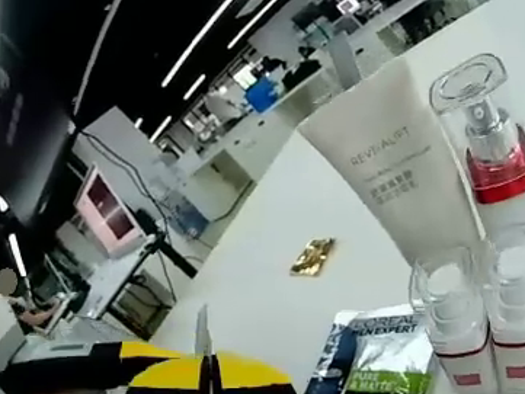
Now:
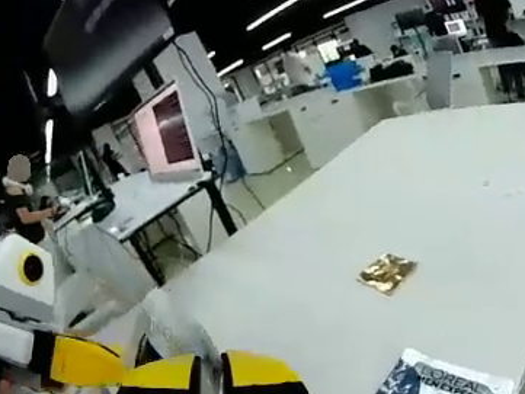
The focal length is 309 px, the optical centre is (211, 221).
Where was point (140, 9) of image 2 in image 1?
[42, 118]
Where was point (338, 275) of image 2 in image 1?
[276, 276]
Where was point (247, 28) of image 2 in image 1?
[163, 84]
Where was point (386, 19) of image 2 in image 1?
[286, 25]
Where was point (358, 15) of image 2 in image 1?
[260, 32]
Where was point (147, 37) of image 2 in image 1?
[57, 139]
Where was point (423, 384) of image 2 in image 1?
[359, 336]
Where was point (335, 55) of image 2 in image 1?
[252, 79]
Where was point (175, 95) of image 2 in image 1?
[99, 178]
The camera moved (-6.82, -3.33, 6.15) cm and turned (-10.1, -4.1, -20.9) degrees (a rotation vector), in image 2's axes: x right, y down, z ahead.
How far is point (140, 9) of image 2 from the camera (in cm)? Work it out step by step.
Same point in image 1: (42, 118)
Lens distortion: too large to triangulate
Estimated depth: about 51.1 cm
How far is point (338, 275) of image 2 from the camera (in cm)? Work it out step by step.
Same point in image 1: (276, 276)
Lens distortion: too large to triangulate
Estimated depth: about 39.2 cm
